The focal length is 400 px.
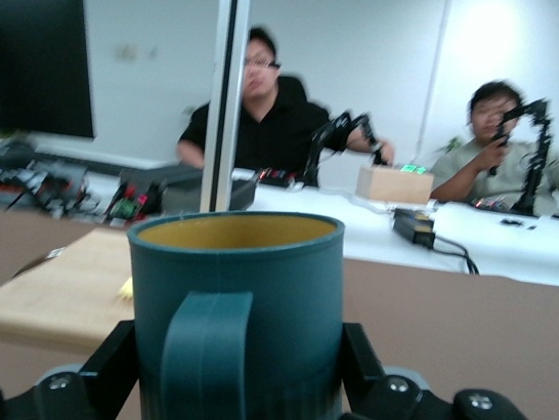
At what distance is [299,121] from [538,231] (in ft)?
2.83

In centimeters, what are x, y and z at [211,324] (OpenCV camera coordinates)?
(-1.7, 2.8, 9.8)

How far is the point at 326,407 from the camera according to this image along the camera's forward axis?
5.07 inches

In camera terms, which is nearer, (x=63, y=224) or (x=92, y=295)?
(x=92, y=295)

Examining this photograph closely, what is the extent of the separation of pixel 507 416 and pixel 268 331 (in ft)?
0.20

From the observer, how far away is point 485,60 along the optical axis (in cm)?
298.8

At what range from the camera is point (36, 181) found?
68.5 centimetres

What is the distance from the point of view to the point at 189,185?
0.76 metres

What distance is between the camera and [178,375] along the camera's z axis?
3.71 inches

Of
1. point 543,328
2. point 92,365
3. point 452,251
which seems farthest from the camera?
point 452,251

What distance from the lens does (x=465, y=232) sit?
95.6 centimetres

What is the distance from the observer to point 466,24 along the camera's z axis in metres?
2.94

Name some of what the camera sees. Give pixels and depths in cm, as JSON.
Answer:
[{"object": "cup", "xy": [237, 308], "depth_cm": 10.3}]

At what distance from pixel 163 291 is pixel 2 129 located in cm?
99.3

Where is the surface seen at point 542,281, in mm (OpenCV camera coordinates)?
(450, 122, 695)

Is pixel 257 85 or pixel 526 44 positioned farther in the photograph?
pixel 526 44

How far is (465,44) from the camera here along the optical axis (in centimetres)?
296.8

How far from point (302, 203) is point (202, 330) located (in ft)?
3.00
